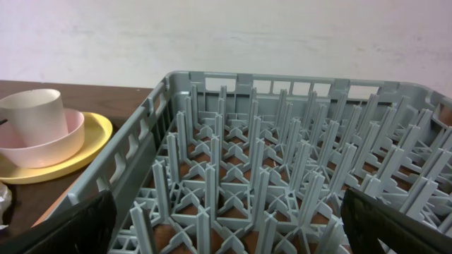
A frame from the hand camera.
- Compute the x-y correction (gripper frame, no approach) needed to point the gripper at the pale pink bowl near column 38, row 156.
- Left: 26.0 cm / down: 9.9 cm
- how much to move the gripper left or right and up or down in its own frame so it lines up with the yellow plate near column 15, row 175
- Left: 28.9 cm / down: 12.1 cm
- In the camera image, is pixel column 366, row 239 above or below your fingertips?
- Below
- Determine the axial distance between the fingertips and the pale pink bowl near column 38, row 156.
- 19.7 cm
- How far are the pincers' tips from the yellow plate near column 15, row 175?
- 36.2 cm
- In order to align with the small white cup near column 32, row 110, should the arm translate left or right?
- Left
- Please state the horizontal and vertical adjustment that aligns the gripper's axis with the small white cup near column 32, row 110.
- Left: 26.9 cm / down: 4.0 cm
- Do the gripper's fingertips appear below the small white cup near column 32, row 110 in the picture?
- Yes
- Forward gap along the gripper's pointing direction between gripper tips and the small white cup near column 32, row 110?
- 22.3 cm
